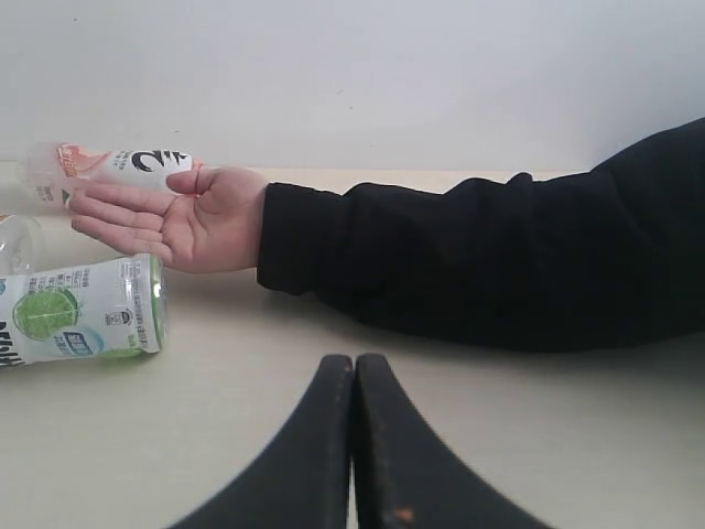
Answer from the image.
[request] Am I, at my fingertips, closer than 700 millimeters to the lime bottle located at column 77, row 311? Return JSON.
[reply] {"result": true}
